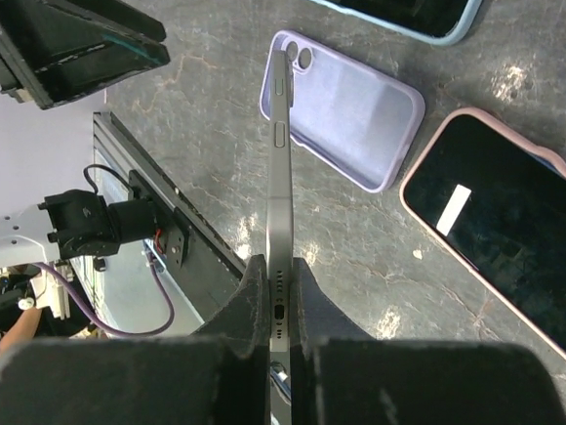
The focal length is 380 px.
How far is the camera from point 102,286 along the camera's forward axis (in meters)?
0.957

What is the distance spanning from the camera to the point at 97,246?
513mm

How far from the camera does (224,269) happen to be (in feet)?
1.541

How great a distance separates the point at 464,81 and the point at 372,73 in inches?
2.47

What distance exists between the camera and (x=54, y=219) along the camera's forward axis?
487mm

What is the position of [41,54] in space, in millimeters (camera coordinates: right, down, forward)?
(-149, -98, 235)

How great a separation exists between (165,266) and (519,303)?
0.510m

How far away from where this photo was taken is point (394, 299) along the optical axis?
28.6 centimetres

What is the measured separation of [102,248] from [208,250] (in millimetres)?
151

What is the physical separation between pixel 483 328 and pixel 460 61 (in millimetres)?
165

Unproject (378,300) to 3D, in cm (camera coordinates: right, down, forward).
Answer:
(7.5, 6.9, 29.9)

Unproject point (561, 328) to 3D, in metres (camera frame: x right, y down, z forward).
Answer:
(0.145, 0.061, 0.195)

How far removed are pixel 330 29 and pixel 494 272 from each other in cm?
20.5

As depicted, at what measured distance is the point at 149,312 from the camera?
0.716m

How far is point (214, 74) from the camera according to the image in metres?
0.416

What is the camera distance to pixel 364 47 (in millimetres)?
267

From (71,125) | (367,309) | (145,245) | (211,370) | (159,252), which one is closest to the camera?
(211,370)

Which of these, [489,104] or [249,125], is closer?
[489,104]

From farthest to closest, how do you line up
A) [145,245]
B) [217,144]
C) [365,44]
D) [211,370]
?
1. [145,245]
2. [217,144]
3. [365,44]
4. [211,370]

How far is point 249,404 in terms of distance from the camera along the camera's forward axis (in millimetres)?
54

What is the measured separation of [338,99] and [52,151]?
0.690 meters

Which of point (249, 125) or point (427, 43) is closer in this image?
point (427, 43)

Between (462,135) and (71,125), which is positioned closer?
(462,135)
